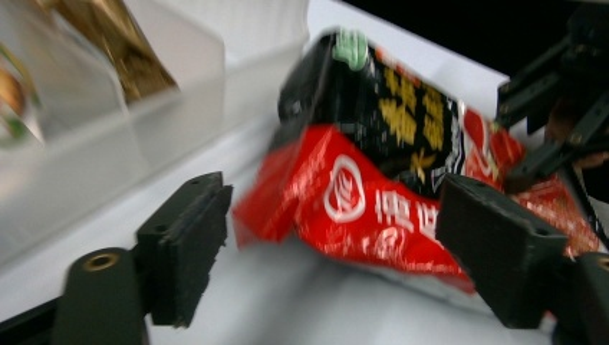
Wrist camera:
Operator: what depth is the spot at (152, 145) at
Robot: 0.143 metres
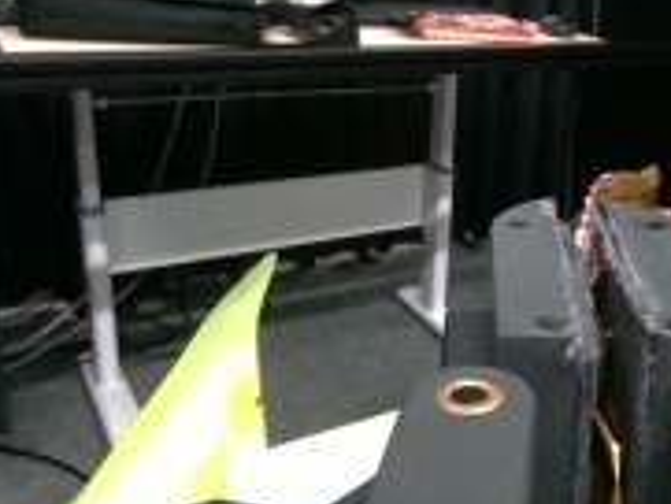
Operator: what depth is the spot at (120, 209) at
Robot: 1.642 metres
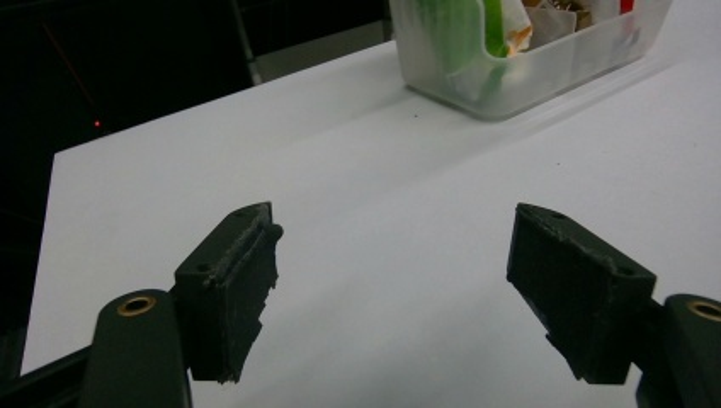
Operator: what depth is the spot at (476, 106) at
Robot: 0.291 metres
